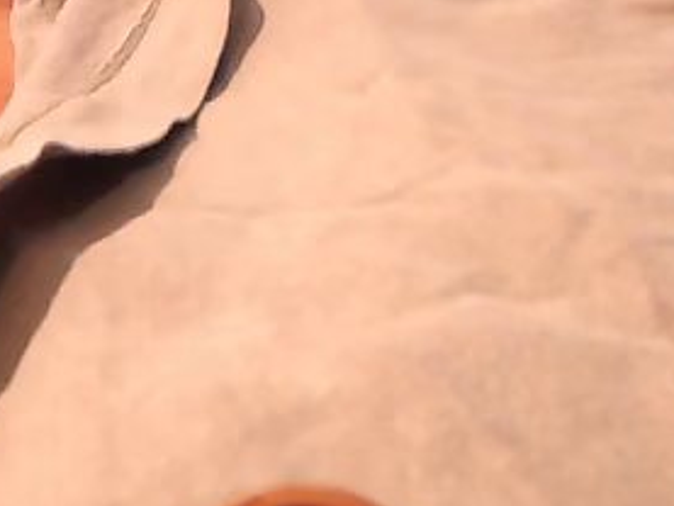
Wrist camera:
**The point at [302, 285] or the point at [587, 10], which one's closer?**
the point at [302, 285]

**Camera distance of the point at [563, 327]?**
18 cm

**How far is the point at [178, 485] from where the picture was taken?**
15 cm

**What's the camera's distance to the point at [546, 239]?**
21 cm

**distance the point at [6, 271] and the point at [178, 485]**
6 cm

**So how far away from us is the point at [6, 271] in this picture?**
18 cm

